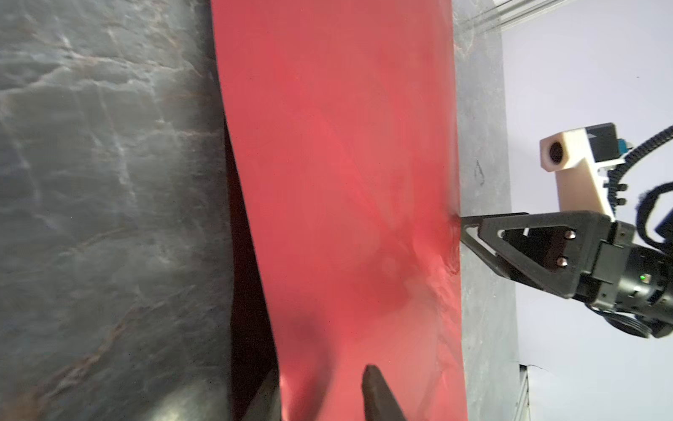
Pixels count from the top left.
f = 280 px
Depth-wise, of the surface at x=188, y=237 and the surface at x=18, y=386, the nearer is the surface at x=18, y=386.
Depth-wise, of the surface at x=227, y=180 and the surface at x=512, y=343, the nearer is the surface at x=227, y=180.
Depth-wise, of the surface at x=590, y=89 and the surface at x=100, y=310, the nearer is the surface at x=100, y=310.
Going straight from the surface at x=18, y=386 to the surface at x=590, y=89 covers seventy-eight centimetres.
Along the camera's viewing axis, the surface at x=607, y=268 is twenty centimetres out.
In the real scene, the surface at x=607, y=268 and the surface at x=512, y=343 are separated by forty-four centimetres, point to point.
